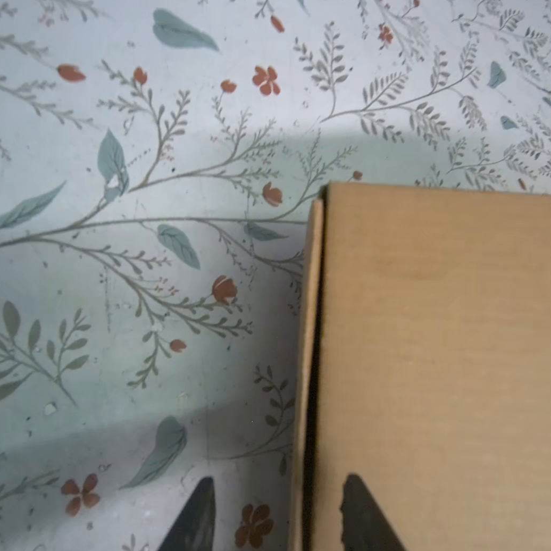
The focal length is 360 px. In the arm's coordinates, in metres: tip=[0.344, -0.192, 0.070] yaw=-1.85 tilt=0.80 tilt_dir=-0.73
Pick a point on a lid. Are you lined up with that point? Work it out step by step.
Lid: at (541, 333)
Spot straight below the gripper: (213, 459)
Gap right in the picture ≈ 0.078 m
Gap up in the picture ≈ 0.041 m
Picture right, in the arm's axes = (cos(yaw), sin(yaw)) = (cos(-1.85), sin(-1.85)) = (-0.276, -0.961)
Picture up, in the arm's axes = (-sin(yaw), cos(yaw)) = (0.961, -0.276)
Move = gap right × picture right + gap up × picture up = 0.078 × (-0.276, -0.961) + 0.041 × (0.961, -0.276) = (0.018, -0.086) m
New position = tip + move = (0.344, -0.192) + (0.018, -0.086) = (0.362, -0.278) m
Distance to move = √(0.018² + (-0.086)²) = 0.088 m
Lined up (within 0.02 m)? 0.088 ≥ 0.02, so no
